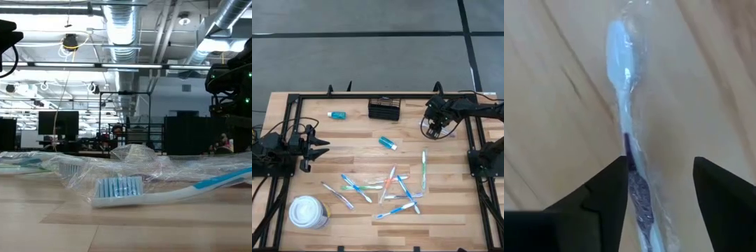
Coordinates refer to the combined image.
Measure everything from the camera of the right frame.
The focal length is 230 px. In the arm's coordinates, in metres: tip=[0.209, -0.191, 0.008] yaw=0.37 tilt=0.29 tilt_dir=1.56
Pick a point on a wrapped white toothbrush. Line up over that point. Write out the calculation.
Wrapped white toothbrush: at (620, 63)
Where the gripper would land: (654, 155)
Gap right in the picture ≈ -0.019 m
Gap up in the picture ≈ 0.050 m
Picture right, in the arm's axes = (cos(yaw), sin(yaw)) = (cos(0.37), sin(0.37)) = (0.932, 0.362)
Picture up, in the arm's axes = (-sin(yaw), cos(yaw)) = (-0.362, 0.932)
Move = gap right · picture right + gap up · picture up = -0.019 · (0.932, 0.362) + 0.050 · (-0.362, 0.932) = (-0.036, 0.040) m
Target = tip + move = (0.209, -0.191) + (-0.036, 0.040) = (0.173, -0.151) m
Length of the move = √((-0.036)² + 0.040²) = 0.054 m
Lined up already (within 0.02 m)? 0.054 ≥ 0.02, so no
